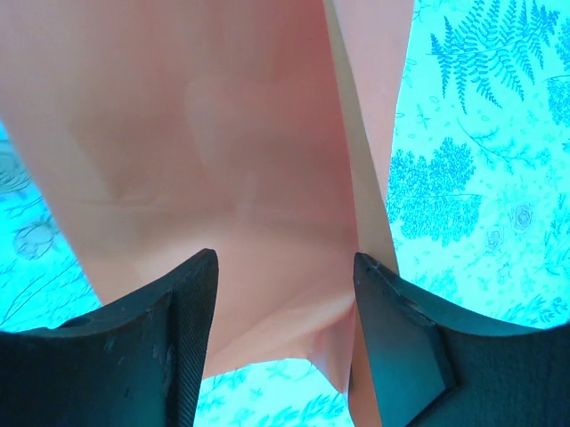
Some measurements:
> Can you tell if the point at 553,213 is more than 20 cm away from the camera?
Yes.
> What's the range from the camera to the point at 114,400?
Approximately 6.4 cm.
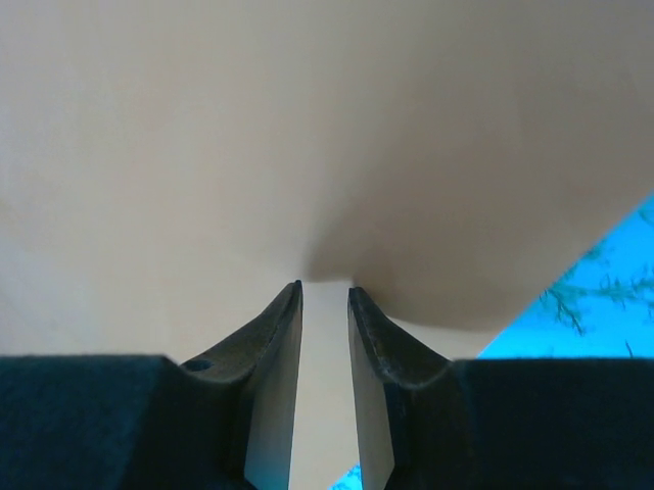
> Can you tell if the point at 439,84 is more than 8 cm away from the camera?
Yes.
> What's the range from the camera to the point at 626,309?
Approximately 11.3 cm.
